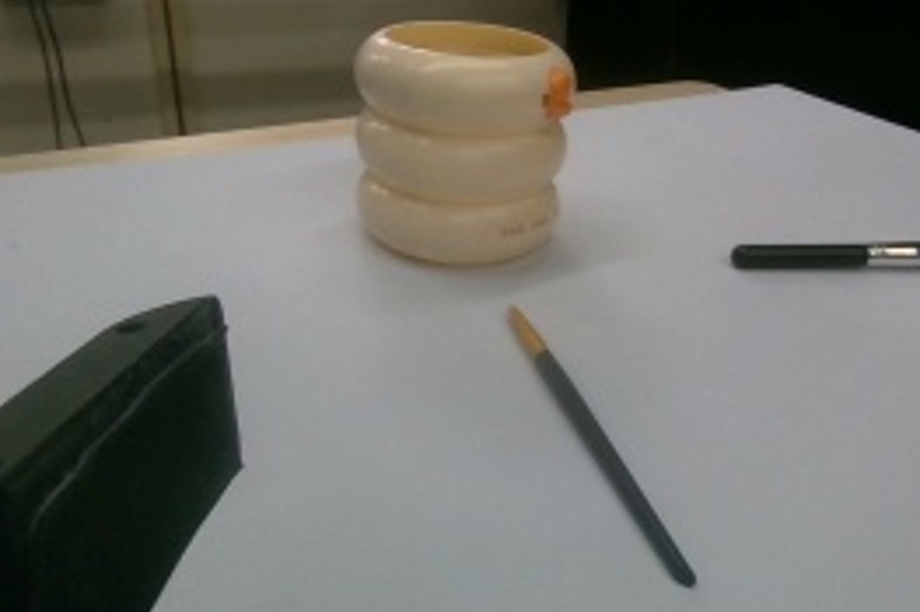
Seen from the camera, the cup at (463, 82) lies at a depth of 32 cm.
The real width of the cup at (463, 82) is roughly 10 cm.
